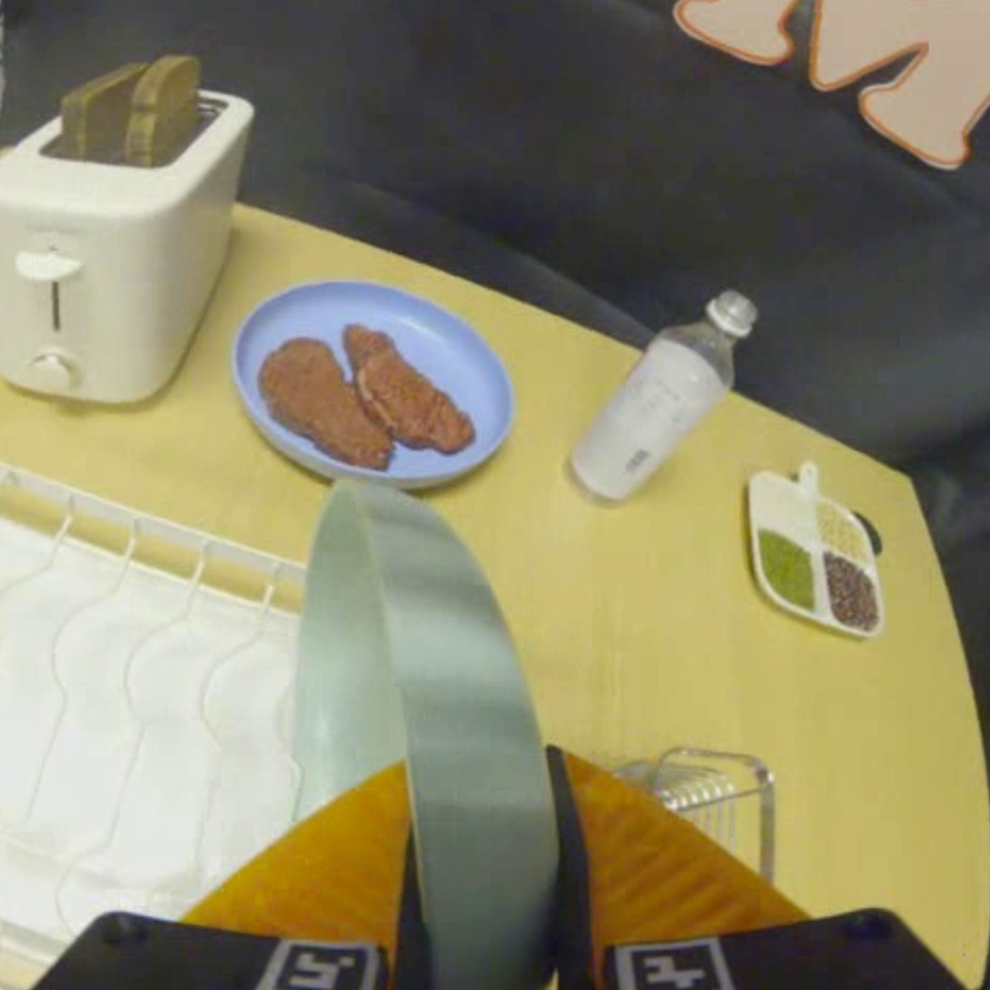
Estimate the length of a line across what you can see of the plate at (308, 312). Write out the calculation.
Physical span: about 19.9 cm
Edges: (233, 363), (512, 405)
Apparent span = sqrt((512 - 233)^2 + (405 - 363)^2) = 282 px
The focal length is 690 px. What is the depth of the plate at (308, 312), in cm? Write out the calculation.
Depth = focal length * physical span / apparent span = 690 * 19.9 / 282 = 48.7 cm
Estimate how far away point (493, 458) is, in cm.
48.5
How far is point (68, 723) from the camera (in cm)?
24.9
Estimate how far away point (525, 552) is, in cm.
43.9
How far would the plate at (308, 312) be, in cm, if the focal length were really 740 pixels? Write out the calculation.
Depth = focal length * physical span / apparent span = 740 * 19.9 / 282 = 52.2 cm
